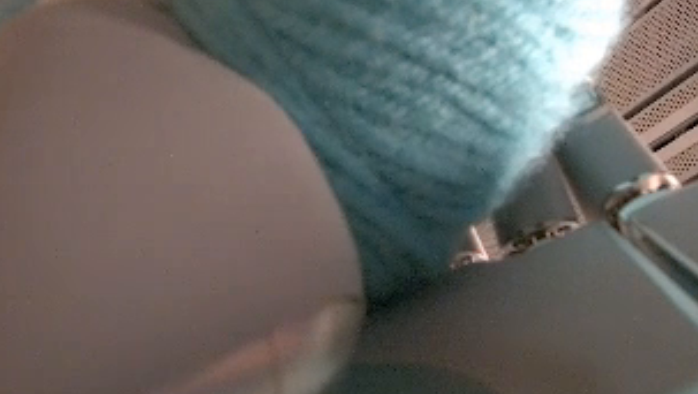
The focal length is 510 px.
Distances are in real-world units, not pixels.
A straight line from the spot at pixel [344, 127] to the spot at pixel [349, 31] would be 0.012m long.
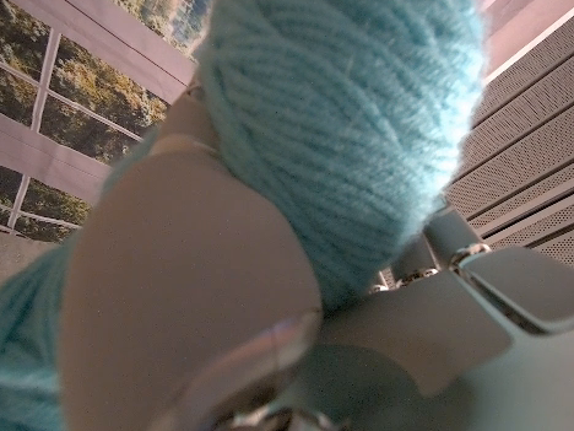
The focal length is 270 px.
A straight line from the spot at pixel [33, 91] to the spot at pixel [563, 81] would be 1.660m long.
